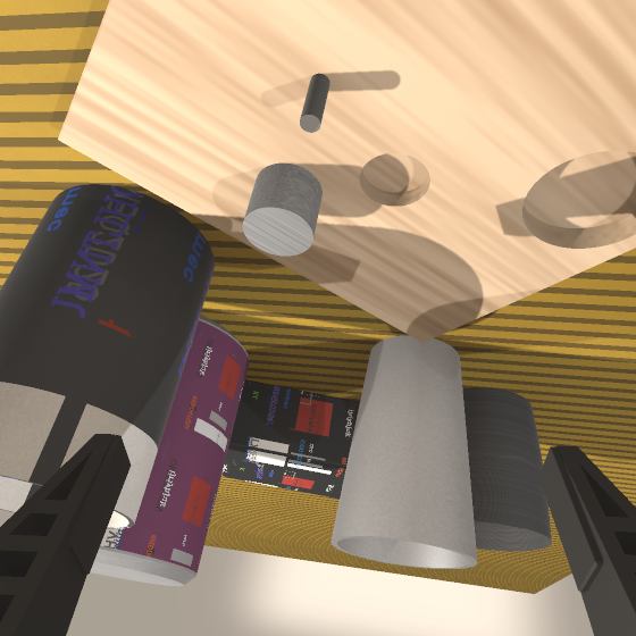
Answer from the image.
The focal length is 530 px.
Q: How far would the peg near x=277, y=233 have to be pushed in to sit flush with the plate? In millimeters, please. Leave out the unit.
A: 17
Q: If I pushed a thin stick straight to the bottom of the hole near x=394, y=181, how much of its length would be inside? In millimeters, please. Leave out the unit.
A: 6
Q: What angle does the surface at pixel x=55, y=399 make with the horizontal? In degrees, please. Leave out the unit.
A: 90
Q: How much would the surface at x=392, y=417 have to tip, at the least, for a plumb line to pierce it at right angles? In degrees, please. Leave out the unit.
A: 85
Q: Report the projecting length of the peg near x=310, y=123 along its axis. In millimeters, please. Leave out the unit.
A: 15
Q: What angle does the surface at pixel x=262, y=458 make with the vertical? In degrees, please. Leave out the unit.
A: 90
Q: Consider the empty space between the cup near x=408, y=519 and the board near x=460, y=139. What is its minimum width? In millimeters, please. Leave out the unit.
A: 11
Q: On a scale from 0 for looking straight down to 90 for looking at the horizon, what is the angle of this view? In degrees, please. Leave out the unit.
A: 58
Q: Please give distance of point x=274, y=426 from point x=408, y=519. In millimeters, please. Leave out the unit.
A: 118
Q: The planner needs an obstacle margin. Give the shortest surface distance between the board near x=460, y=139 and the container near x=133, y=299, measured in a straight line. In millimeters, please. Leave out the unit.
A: 15
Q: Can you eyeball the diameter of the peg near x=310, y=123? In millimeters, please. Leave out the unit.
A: 5
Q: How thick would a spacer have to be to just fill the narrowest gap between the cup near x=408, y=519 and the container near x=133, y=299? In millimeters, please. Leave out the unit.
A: 75
